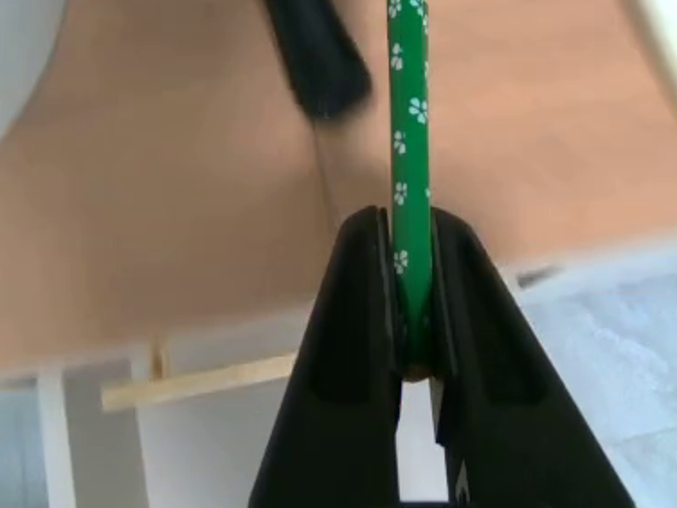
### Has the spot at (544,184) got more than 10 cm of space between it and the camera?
Yes.

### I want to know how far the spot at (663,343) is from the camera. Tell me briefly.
90.2 cm from the camera.

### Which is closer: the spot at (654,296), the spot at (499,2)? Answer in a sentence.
I'd say the spot at (499,2).

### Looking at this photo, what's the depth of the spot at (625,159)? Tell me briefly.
Estimated at 14.7 cm.

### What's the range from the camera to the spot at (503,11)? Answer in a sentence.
The spot at (503,11) sits about 15.5 cm away.

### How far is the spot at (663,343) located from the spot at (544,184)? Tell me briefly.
Somewhere around 89.7 cm.

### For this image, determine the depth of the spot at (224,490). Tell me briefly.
55.4 cm, roughly.

